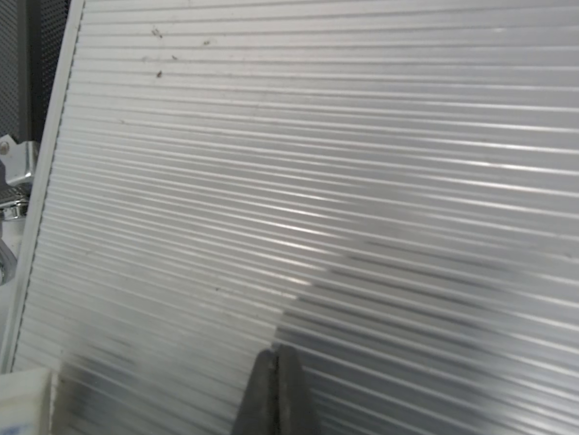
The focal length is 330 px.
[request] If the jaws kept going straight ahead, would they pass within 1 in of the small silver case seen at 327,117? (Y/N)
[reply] N
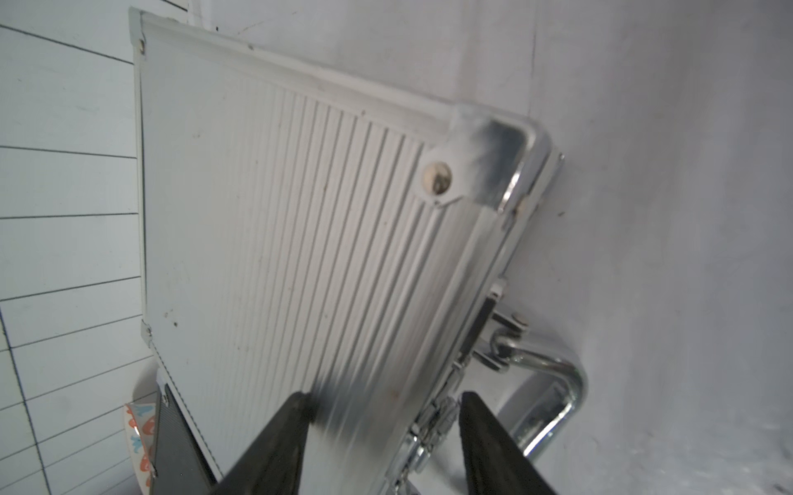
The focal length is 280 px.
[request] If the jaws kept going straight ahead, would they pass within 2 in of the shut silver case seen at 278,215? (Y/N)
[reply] N
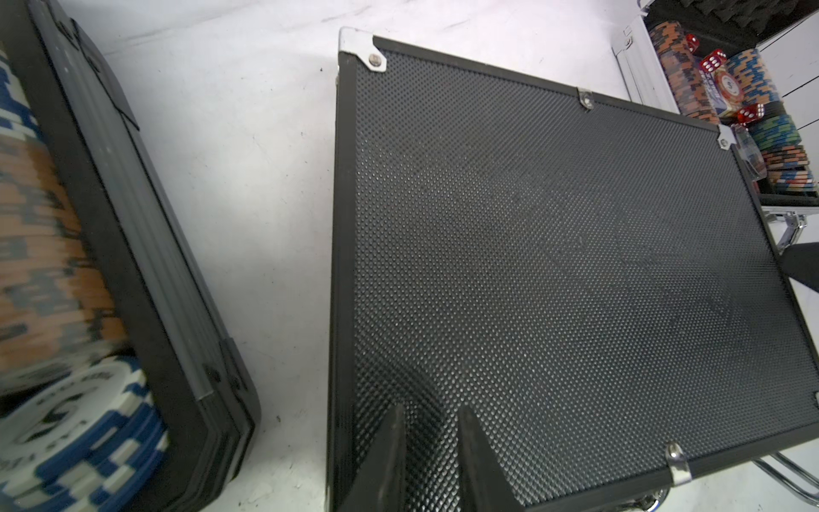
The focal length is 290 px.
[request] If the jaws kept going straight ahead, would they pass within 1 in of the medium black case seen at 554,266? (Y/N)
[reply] N
